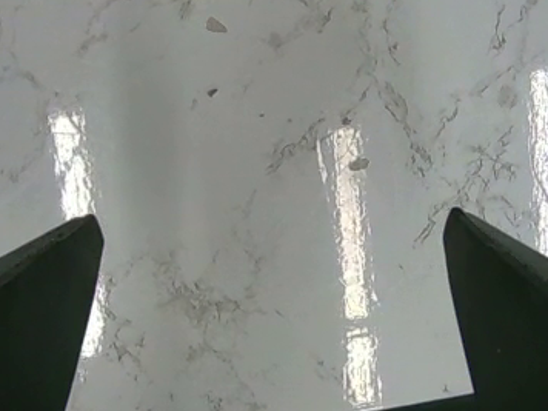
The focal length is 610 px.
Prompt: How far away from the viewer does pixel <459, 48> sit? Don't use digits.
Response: Thirty-two centimetres

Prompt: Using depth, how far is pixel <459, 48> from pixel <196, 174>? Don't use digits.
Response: Sixteen centimetres

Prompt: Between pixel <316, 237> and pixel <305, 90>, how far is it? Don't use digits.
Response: Eight centimetres

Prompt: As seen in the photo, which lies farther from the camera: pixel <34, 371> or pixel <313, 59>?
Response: Pixel <313, 59>

